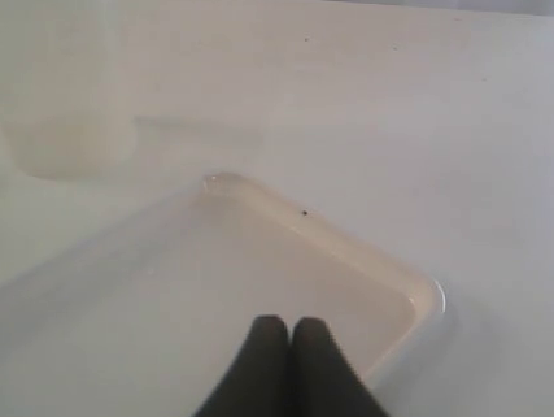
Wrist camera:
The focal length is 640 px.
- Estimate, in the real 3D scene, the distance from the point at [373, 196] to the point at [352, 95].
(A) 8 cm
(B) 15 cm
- B
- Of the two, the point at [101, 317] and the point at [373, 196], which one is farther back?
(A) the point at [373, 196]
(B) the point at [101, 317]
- A
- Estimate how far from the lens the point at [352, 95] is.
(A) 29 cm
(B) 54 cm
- B
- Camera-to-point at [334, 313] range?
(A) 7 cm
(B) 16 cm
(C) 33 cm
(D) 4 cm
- C
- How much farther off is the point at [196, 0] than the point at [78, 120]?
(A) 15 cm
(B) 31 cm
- B
